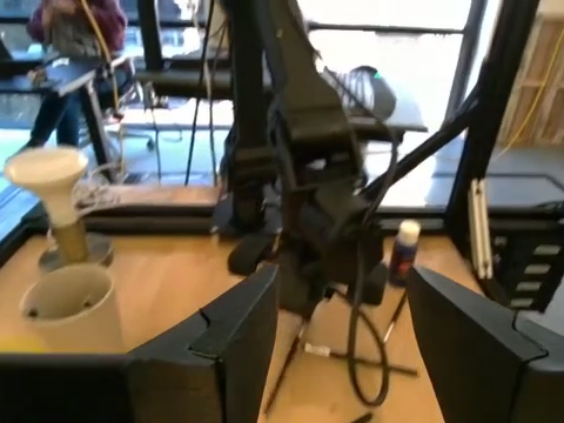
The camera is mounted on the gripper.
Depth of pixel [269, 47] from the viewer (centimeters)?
About 37.3 centimeters
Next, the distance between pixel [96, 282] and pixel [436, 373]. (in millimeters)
About 414 millimeters
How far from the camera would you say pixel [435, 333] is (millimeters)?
About 85 millimeters
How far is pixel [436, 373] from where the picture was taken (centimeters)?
About 8.5 centimeters
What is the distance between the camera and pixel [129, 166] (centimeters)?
About 266.9 centimeters
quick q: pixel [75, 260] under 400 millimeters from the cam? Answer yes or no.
No
